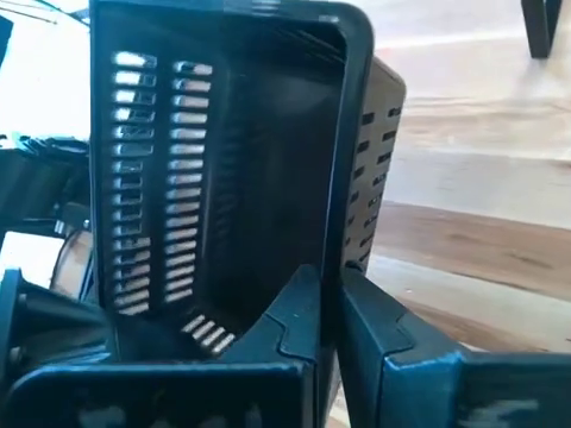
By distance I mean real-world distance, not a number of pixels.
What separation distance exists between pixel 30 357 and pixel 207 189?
102 millimetres

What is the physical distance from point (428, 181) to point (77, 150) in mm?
410

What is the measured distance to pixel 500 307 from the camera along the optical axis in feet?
0.821

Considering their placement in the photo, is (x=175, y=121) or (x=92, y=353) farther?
(x=175, y=121)

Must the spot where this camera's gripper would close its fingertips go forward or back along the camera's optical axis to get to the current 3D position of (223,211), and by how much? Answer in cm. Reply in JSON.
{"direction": "forward", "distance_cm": 9.3}

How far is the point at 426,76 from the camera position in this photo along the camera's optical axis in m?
0.313

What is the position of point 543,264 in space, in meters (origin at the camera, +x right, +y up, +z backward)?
(0.163, -0.032, -0.241)

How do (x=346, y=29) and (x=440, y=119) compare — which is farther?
(x=440, y=119)

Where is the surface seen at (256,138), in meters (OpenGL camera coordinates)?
(-0.015, 0.038, -0.195)

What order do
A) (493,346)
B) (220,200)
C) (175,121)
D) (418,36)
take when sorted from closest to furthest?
(175,121), (220,200), (493,346), (418,36)

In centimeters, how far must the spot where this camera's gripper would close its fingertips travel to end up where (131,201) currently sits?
10.5

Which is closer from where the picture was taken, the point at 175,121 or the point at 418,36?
the point at 175,121

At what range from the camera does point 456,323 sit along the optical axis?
263 mm

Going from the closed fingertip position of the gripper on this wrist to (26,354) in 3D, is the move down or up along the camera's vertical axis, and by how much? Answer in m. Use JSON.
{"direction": "down", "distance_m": 0.035}

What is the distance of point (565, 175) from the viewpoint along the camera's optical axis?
0.244 meters

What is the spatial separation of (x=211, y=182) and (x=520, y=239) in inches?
7.97

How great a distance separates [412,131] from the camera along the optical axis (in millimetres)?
311

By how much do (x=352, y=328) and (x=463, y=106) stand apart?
26.7 centimetres

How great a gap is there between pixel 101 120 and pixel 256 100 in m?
0.071

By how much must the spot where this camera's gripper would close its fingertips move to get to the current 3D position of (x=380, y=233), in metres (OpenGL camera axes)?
(0.064, 0.003, -0.200)

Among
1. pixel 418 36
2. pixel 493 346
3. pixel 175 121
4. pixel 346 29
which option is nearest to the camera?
pixel 346 29

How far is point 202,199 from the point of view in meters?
0.195

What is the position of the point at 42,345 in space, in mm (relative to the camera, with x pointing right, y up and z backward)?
(-96, -52, -151)

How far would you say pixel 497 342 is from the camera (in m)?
0.246

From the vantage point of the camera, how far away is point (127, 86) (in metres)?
0.159

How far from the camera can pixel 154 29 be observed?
154mm

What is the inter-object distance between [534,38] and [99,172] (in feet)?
0.908
